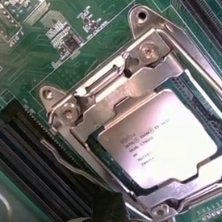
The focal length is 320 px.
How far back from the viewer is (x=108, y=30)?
138 mm

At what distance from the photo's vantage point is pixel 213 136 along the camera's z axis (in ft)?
0.476

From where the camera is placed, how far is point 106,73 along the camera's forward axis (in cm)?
13.9

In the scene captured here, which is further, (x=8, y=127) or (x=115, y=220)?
(x=8, y=127)

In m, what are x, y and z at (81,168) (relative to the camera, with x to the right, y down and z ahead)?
(-0.016, 0.031, 0.171)

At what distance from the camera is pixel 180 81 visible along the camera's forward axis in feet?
0.449

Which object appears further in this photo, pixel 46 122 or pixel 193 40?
pixel 46 122

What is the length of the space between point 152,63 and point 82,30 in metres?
0.034

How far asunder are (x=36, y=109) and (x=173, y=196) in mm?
82

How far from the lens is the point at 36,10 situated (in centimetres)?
13.9

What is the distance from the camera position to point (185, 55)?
0.121 metres

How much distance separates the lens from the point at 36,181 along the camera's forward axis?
0.175 meters

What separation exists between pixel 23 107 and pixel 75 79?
3.3 cm

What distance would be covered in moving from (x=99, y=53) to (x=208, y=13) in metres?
0.048

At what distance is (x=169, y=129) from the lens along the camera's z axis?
0.145 metres

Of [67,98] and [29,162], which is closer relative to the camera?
[67,98]

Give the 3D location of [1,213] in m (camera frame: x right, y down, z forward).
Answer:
(-0.063, 0.059, 0.175)
